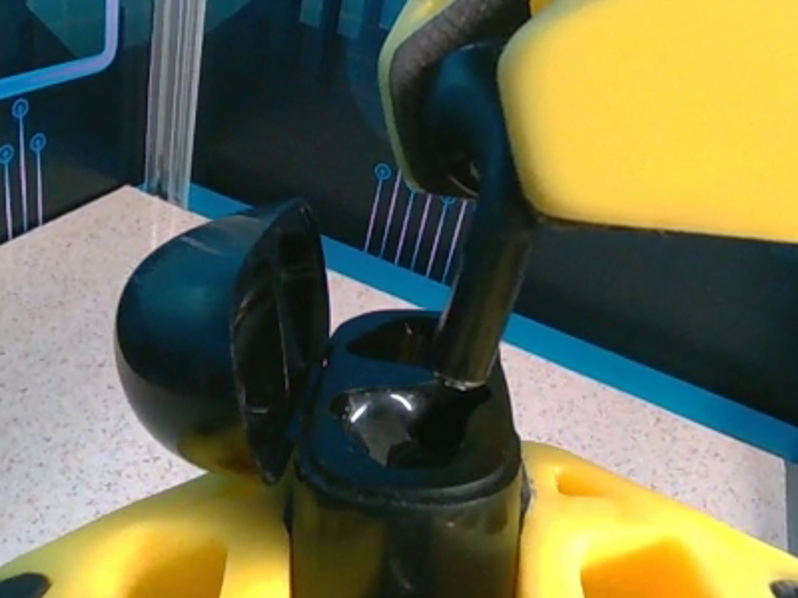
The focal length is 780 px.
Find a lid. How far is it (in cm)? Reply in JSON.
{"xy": [224, 309], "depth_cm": 6.9}
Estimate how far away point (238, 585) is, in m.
0.06
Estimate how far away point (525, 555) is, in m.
0.07
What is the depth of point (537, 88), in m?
0.06
